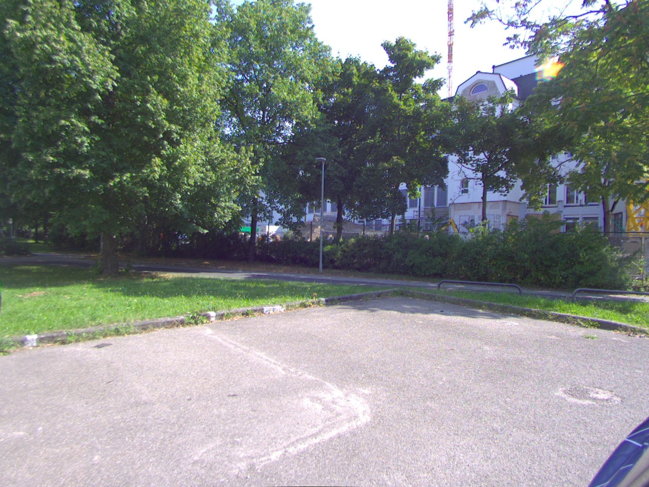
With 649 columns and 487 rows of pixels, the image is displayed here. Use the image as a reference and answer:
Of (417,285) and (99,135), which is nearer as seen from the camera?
(99,135)

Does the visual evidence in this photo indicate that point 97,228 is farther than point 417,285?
No

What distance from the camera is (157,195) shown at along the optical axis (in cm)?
1071

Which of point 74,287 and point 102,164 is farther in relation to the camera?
point 102,164

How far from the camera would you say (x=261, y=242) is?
21327 millimetres

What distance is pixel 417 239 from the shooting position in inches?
622

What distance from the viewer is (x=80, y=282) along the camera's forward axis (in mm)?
10483

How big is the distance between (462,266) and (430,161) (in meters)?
4.30

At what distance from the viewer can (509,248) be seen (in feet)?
46.7

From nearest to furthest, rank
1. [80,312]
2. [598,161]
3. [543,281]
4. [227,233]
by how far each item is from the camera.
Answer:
[80,312]
[543,281]
[598,161]
[227,233]

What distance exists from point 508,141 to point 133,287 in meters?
13.7

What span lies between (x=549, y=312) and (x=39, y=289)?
1087 centimetres

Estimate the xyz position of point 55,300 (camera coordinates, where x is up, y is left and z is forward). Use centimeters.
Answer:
(-108, 530, 782)

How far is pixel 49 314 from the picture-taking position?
6095mm

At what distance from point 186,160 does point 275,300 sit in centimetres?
476

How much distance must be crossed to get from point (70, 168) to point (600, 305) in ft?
40.2

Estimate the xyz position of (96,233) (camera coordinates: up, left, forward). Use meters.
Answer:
(0.25, 6.19, 10.78)

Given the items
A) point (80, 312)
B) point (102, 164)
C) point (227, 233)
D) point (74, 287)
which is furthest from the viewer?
point (227, 233)

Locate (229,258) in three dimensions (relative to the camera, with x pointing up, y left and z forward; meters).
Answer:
(-0.80, 5.32, 22.51)

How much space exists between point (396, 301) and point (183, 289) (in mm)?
4971

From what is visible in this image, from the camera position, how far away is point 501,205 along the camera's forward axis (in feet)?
147

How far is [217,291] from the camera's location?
9233mm

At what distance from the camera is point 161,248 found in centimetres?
2387
